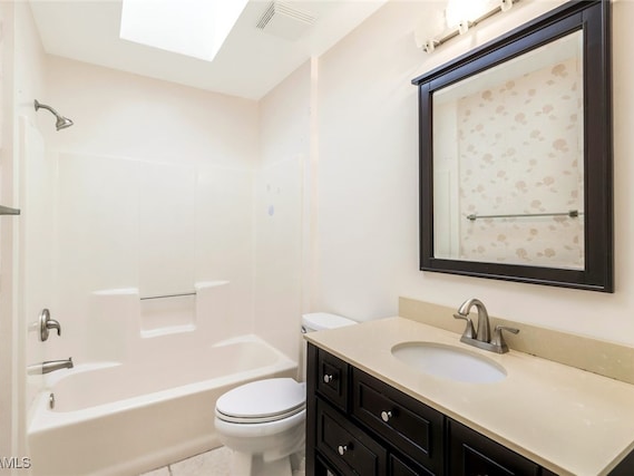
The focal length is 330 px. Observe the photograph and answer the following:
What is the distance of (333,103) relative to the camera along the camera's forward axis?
205 cm

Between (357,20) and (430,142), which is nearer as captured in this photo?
(430,142)

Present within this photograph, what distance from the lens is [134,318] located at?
7.97 feet

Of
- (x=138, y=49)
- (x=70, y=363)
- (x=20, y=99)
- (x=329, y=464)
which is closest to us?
(x=329, y=464)

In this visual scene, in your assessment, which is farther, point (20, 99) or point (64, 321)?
point (64, 321)

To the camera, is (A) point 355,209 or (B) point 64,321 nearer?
(A) point 355,209

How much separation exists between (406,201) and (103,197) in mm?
2111

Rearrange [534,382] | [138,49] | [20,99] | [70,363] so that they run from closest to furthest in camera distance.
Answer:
1. [534,382]
2. [20,99]
3. [70,363]
4. [138,49]

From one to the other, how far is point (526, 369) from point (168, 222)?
2456 millimetres

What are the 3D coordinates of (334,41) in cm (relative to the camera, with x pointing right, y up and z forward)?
(11, 119, 204)

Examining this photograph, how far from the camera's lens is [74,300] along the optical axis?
7.45ft

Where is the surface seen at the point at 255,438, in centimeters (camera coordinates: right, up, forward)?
(-28, -91, 151)

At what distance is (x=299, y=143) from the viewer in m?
2.36

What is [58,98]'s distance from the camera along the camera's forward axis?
2248mm

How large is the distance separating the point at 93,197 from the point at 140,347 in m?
1.14

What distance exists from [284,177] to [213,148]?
79 cm

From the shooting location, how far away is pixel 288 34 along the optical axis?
1892 mm

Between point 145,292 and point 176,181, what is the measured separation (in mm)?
895

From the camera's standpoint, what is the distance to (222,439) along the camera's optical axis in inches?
61.7

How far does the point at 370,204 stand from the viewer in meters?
1.79

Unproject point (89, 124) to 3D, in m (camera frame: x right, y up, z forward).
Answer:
(-1.62, 0.81, 2.34)

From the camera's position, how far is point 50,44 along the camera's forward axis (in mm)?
2082

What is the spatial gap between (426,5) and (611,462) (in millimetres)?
1667
